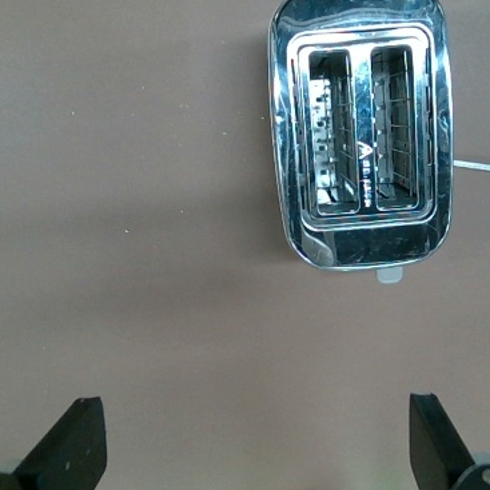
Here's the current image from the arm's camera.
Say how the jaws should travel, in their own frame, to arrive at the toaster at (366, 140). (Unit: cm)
right: 7.8, up: 9.2 and forward: 29.1
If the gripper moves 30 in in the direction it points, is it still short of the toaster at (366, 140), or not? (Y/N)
N.
